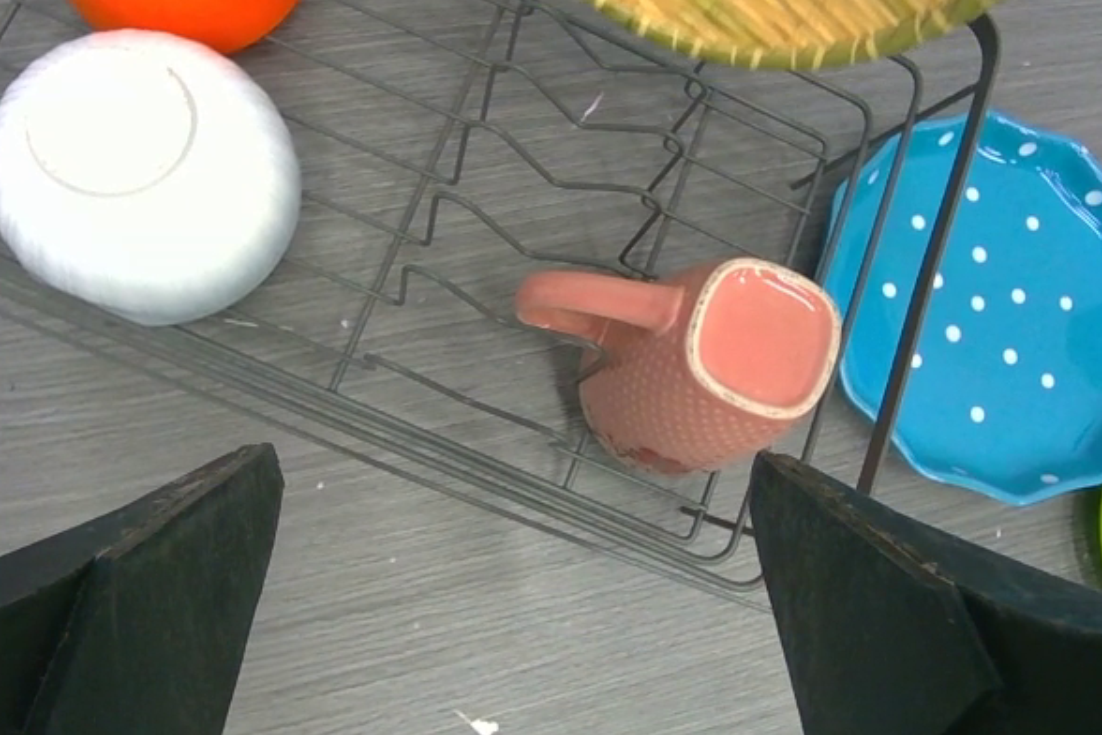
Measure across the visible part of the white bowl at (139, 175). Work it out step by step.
True size: about 10.5 cm
Edge pixels: (85, 300), (202, 46)
Apparent size = sqrt((202 - 85)^2 + (300 - 46)^2) = 280 px
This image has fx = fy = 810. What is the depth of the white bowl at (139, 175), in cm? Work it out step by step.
Distance = focal length * true size / apparent size = 810 * 10.5 / 280 = 30.4 cm
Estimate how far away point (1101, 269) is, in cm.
42.5
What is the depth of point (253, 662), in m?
0.340
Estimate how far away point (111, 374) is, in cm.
34.9
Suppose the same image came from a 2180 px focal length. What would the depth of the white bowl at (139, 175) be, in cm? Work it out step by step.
Distance = focal length * true size / apparent size = 2180 * 10.5 / 280 = 81.8 cm
